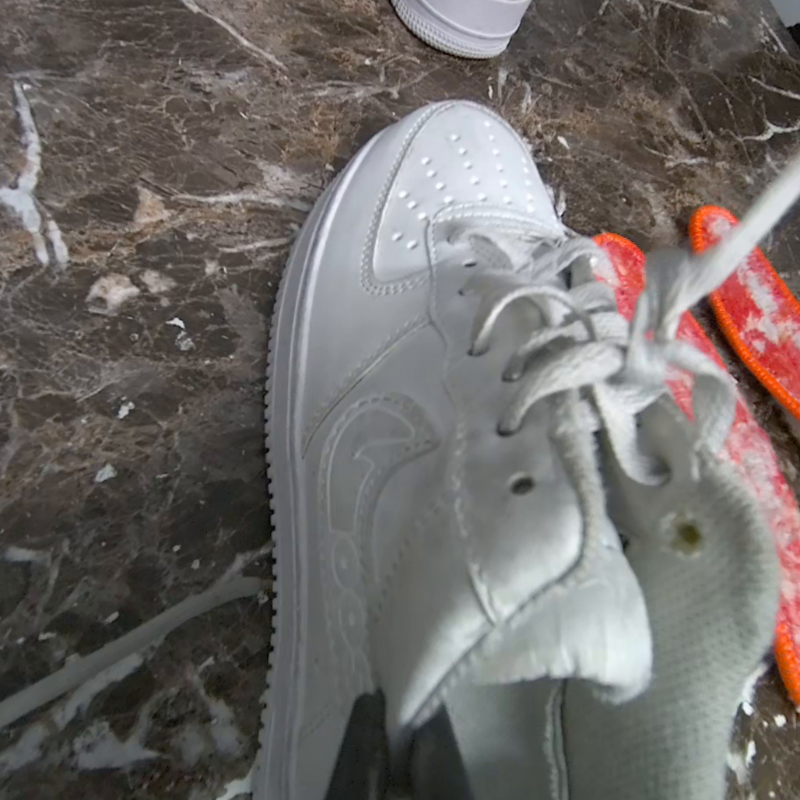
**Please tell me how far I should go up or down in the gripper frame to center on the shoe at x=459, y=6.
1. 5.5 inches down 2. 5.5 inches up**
2

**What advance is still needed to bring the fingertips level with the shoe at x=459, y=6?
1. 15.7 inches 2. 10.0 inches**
2

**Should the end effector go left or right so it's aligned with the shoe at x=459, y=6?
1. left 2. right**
2

